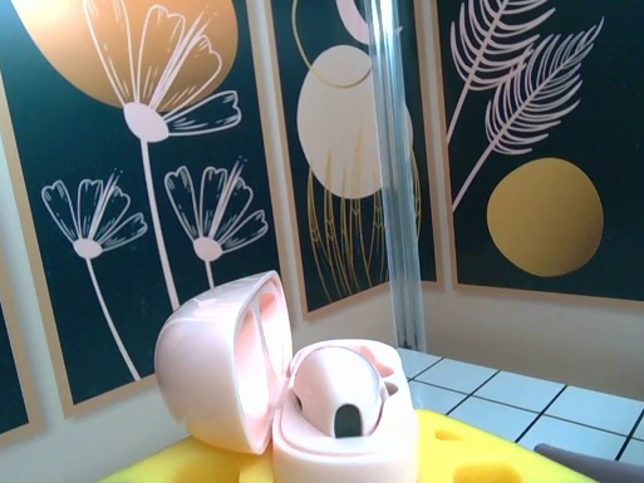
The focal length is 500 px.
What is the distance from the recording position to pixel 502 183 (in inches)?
30.53

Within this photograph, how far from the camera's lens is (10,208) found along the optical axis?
1.636 ft

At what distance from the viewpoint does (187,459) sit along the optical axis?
0.226ft

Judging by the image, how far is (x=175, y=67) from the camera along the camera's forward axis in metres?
0.616

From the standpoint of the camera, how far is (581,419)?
587 millimetres

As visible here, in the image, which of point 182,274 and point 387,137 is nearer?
point 182,274

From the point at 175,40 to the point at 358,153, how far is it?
1.155 feet

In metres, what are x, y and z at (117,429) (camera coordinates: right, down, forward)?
(-0.236, 0.217, 0.573)

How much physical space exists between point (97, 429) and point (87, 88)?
0.376 m

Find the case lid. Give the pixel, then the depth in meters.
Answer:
(212, 364), 0.064 meters

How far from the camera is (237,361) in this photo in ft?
0.220

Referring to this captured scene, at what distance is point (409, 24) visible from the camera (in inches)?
32.91

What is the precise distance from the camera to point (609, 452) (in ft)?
1.701

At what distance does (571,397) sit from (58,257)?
64.8cm

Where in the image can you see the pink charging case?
(343, 464)

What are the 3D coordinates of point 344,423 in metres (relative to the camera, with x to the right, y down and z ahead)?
(0.003, 0.024, 0.064)

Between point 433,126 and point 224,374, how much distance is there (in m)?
0.834

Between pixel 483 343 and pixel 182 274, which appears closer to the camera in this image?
pixel 182 274

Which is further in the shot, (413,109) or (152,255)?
(413,109)
